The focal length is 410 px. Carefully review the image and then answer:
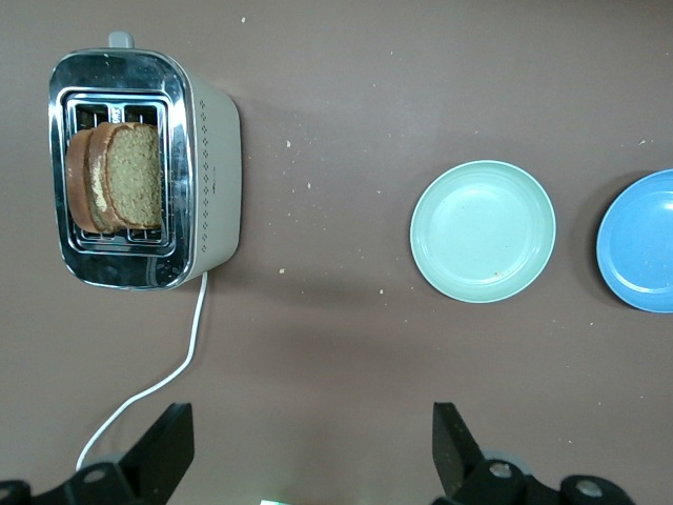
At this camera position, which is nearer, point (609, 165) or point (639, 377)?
point (609, 165)

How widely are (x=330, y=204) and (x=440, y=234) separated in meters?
0.162

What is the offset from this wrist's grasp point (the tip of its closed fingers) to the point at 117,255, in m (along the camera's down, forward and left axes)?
(-0.064, 0.271, 0.229)

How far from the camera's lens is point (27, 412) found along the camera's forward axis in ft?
2.251

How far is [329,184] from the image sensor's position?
1.925ft

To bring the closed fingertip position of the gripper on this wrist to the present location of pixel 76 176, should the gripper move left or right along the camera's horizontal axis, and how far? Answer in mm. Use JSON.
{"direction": "left", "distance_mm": 236}

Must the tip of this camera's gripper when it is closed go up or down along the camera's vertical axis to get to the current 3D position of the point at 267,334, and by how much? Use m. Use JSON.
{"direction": "down", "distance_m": 0.057}

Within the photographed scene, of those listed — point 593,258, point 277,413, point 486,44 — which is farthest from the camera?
point 277,413

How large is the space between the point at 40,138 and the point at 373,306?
0.560 metres

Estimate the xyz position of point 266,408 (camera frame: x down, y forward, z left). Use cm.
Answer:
(24.4, 65.3, 11.8)

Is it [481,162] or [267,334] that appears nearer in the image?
[481,162]

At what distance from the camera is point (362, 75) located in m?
0.559

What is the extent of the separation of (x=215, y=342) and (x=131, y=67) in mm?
401

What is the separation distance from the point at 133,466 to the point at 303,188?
502 mm

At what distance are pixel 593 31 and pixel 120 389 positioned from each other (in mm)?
874

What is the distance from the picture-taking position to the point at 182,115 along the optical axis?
0.410 meters

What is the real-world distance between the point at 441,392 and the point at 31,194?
2.303 feet

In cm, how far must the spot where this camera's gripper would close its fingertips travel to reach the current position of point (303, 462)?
57.3

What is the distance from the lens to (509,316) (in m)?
0.600

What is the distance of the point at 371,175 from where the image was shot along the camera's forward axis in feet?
1.905

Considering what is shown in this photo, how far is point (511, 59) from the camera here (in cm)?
54.2

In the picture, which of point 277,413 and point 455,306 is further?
point 277,413

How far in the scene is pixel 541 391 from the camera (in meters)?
0.616

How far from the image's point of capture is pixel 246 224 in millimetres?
605

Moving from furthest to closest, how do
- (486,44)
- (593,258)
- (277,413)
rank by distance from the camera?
(277,413) → (593,258) → (486,44)

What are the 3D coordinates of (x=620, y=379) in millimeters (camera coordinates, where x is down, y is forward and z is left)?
(183, 604, -420)

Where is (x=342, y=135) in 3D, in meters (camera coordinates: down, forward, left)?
(-0.172, 0.574, -0.003)
